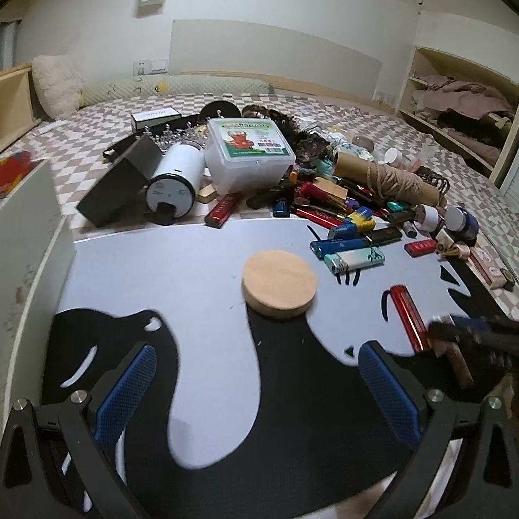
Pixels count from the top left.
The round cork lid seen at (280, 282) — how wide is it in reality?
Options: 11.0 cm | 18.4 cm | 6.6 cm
6.6 cm
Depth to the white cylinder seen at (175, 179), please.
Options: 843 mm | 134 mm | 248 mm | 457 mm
248 mm
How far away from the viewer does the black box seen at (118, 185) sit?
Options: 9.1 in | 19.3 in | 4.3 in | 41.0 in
9.1 in
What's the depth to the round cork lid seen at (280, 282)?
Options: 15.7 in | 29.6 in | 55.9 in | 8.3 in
8.3 in
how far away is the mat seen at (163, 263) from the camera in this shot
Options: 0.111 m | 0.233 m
0.233 m
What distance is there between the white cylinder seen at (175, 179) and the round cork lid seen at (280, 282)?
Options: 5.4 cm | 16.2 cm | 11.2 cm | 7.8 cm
16.2 cm
